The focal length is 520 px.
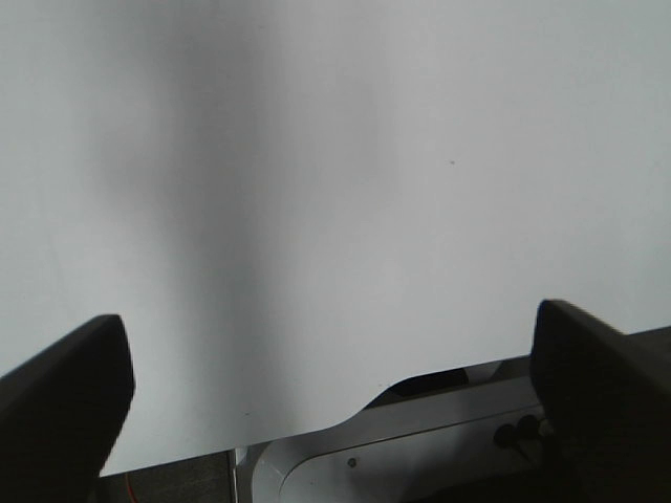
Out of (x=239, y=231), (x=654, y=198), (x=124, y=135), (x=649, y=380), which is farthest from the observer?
(x=654, y=198)

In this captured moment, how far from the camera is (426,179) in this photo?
0.936ft

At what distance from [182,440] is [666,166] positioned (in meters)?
0.339

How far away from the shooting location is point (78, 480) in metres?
0.098

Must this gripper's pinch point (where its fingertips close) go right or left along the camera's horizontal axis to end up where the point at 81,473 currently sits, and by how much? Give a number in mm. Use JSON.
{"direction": "left", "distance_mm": 48}

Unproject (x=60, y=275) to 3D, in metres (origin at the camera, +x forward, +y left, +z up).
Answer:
(0.238, 0.124, -0.021)

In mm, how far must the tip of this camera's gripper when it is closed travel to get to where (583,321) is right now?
54

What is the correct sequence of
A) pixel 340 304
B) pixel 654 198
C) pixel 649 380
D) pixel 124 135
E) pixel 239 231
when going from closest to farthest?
1. pixel 649 380
2. pixel 124 135
3. pixel 239 231
4. pixel 340 304
5. pixel 654 198

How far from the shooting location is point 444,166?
0.287m

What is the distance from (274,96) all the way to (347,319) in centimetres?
12.7

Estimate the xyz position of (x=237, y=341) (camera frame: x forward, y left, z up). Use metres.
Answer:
(0.273, 0.051, -0.059)

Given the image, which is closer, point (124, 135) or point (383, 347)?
point (124, 135)

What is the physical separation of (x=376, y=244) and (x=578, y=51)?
159 mm

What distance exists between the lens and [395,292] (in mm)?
297

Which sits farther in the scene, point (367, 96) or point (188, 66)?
point (367, 96)

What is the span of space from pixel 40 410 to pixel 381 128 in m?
0.214

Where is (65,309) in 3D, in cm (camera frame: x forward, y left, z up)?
(24.2, 12.4, -3.8)

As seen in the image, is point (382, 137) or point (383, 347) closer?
point (382, 137)

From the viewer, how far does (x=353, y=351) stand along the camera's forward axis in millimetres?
297

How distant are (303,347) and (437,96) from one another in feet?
0.505

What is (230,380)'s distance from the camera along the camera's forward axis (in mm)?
277

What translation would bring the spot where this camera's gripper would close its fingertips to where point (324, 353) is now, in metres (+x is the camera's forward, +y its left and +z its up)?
(0.171, 0.005, -0.039)

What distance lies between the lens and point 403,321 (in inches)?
11.93

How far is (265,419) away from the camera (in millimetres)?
289

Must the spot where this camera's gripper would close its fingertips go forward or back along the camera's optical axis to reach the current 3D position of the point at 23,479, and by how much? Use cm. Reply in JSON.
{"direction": "back", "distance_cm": 3.9}

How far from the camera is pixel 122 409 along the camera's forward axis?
0.381ft

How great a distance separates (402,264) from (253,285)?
0.085 m
